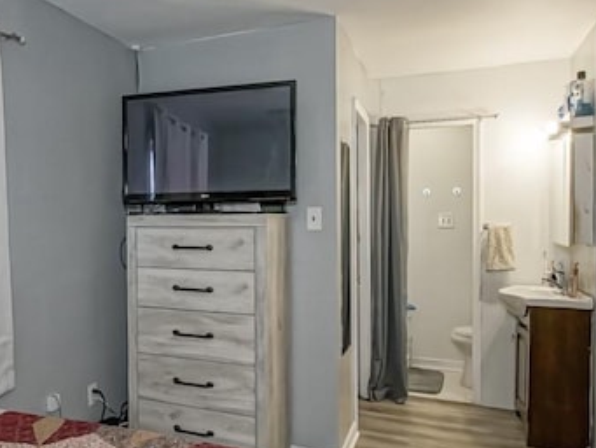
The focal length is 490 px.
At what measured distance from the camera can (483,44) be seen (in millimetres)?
3226

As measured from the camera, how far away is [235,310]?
2449mm

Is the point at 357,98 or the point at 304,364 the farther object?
the point at 357,98

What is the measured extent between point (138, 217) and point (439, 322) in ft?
10.3

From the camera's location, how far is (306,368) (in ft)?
9.04

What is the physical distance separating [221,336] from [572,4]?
96.1 inches

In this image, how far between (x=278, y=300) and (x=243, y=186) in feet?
2.07

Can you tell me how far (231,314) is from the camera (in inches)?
96.6

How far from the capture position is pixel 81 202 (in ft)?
8.53

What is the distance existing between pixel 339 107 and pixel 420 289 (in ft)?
8.16

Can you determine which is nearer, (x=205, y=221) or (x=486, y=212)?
(x=205, y=221)

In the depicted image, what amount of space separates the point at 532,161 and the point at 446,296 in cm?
148

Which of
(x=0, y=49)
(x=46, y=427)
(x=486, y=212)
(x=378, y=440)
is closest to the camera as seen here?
(x=46, y=427)

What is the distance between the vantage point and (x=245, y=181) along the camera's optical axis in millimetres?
2646

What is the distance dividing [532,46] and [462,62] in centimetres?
44

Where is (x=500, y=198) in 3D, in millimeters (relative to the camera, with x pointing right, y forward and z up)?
(1455, 3810, 190)

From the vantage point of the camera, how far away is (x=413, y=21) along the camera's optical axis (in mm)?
2775

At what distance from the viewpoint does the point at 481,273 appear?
12.6 ft

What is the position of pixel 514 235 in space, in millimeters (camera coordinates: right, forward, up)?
(1542, 3793, -78)

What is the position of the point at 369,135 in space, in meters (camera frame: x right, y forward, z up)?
(0.52, 3.82, 0.67)

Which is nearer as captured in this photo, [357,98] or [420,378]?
[357,98]

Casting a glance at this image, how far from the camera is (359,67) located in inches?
135

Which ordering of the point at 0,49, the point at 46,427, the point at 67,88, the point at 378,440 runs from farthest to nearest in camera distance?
1. the point at 378,440
2. the point at 67,88
3. the point at 0,49
4. the point at 46,427
